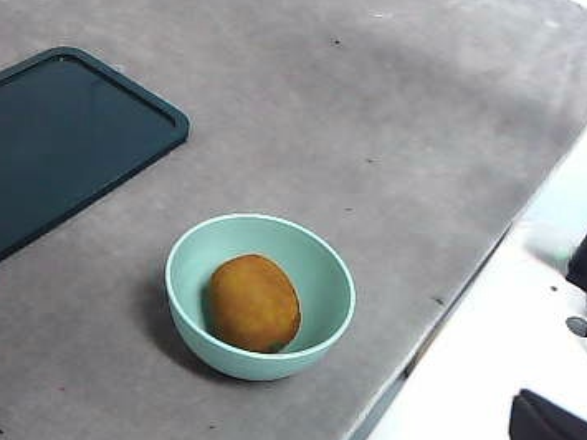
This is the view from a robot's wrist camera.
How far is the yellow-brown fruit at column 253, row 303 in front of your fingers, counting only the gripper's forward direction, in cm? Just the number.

31.8

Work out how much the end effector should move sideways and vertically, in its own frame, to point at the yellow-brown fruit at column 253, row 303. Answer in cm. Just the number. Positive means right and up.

1.0, -13.3

